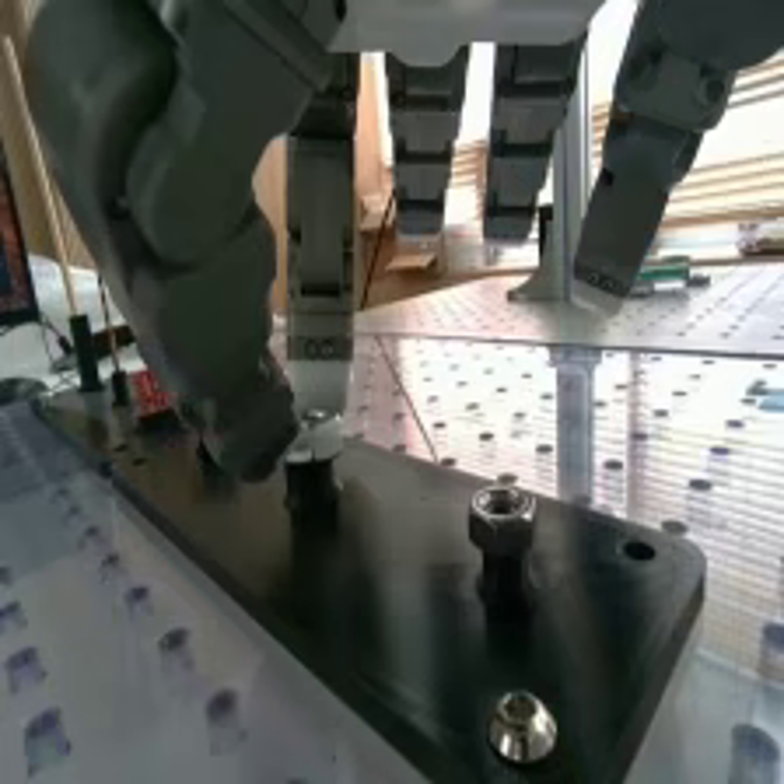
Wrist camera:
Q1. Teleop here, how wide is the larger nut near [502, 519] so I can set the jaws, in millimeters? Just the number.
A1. 12

